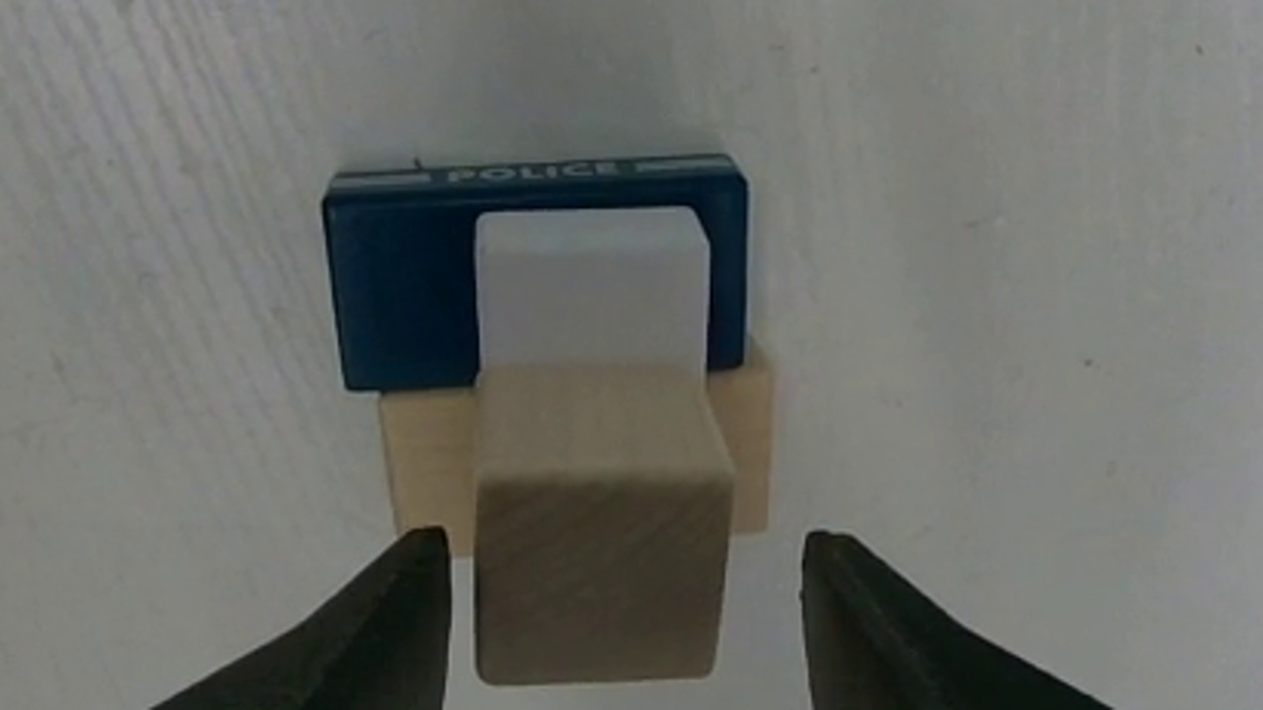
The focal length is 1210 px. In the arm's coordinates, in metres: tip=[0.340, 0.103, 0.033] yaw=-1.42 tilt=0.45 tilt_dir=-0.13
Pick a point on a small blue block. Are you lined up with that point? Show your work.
Small blue block: at (404, 222)
Going straight down, the gripper lands at: (640, 527)
Error right in the picture: about -0.028 m
Error up in the picture: about 0.029 m
Picture right, in the arm's axes = (cos(yaw), sin(yaw)) = (cos(-1.42), sin(-1.42)) = (0.150, -0.989)
Picture up, in the arm's axes = (-sin(yaw), cos(yaw)) = (0.989, 0.150)
Move = error right * picture right + error up * picture up = -0.028 * (0.150, -0.989) + 0.029 * (0.989, 0.150) = (0.024, 0.032) m
New position = tip + move = (0.340, 0.103) + (0.024, 0.032) = (0.364, 0.135) m
Length of the move = sqrt(0.024^2 + 0.032^2) = 0.040 m
Lined up (within 0.02 m)? 0.040 >= 0.02, so no
